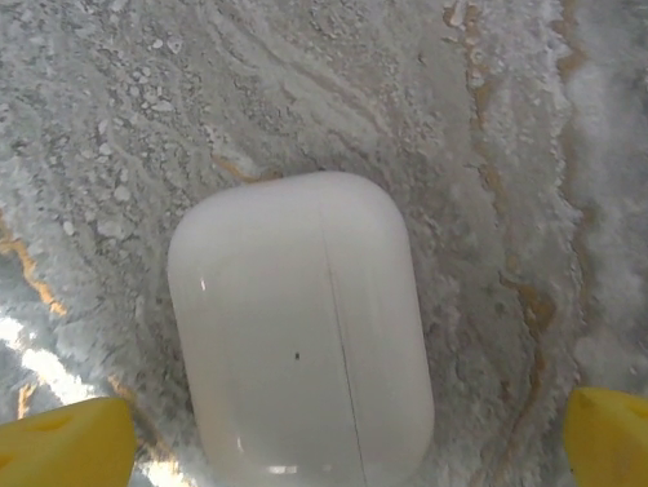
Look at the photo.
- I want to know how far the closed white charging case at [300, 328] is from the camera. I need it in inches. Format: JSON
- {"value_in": 3.4}
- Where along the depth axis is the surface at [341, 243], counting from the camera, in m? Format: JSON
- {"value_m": 0.085}
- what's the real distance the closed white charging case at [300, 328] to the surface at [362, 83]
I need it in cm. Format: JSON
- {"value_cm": 5.0}
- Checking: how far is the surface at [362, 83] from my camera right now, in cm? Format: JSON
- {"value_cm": 10.0}
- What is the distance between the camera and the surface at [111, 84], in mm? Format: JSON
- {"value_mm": 102}
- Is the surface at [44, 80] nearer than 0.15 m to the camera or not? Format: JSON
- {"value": true}
